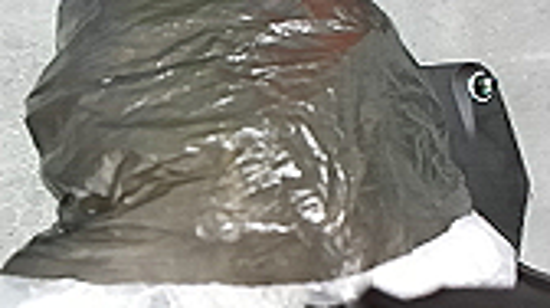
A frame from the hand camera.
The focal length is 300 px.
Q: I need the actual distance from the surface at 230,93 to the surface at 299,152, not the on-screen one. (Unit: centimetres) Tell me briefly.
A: The Euclidean distance from the surface at 230,93 to the surface at 299,152 measures 4.3 cm.
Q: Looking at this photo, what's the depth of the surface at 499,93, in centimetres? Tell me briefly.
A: Looking through the camera, the surface at 499,93 is about 56.5 cm away.
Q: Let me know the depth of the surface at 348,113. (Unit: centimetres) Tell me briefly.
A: Measured from the camera, the surface at 348,113 is 14.5 cm away.
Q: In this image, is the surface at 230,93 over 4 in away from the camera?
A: Yes.
